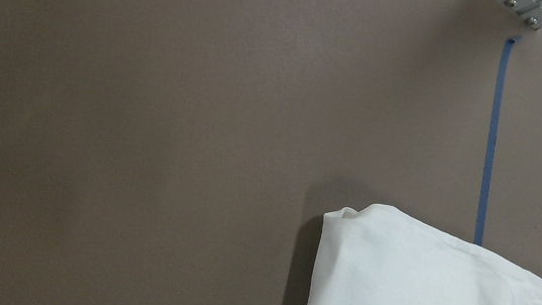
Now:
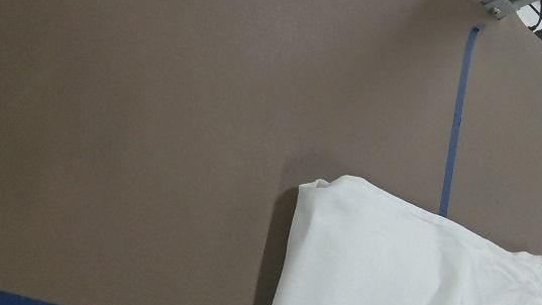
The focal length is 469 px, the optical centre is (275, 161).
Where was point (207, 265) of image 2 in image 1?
[224, 304]
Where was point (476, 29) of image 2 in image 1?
[512, 41]
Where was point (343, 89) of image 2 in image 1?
[371, 108]
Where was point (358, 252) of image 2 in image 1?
[389, 288]
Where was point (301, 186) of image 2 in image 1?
[326, 215]
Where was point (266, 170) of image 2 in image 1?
[289, 197]
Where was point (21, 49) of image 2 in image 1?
[23, 71]
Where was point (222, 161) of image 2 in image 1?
[240, 189]
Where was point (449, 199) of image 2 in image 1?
[485, 226]
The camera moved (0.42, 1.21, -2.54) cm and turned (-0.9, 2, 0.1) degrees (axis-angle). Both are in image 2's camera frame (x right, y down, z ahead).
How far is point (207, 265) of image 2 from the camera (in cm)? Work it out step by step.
Match in image 1: (224, 304)
Lens distortion: small
Corrected for the turn = (224, 304) rotated by (0.9, -2, -0.1) degrees = (208, 297)
Parallax in y = 297 - 265 = 32 px
Pixels from centre = 297 - 161 = 136 px
Depth = (focal length · move down - pixels from centre · move ahead) / parallax = (469 · 1.21 - 136 · (-2.54)) / 32 = (567.49 - (-345.44)) / 32 = 912.93 / 32 = 28.5 cm
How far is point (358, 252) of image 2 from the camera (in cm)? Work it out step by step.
Match in image 1: (389, 288)
Lens distortion: small
Corrected for the turn = (389, 288) rotated by (0.9, -2, -0.1) degrees = (372, 279)
Parallax in y = 279 - 252 = 27 px
Pixels from centre = 279 - 161 = 118 px
Depth = (focal length · move down - pixels from centre · move ahead) / parallax = (469 · 1.21 - 118 · (-2.54)) / 27 = (567.49 - (-299.72)) / 27 = 867.21 / 27 = 32.1 cm
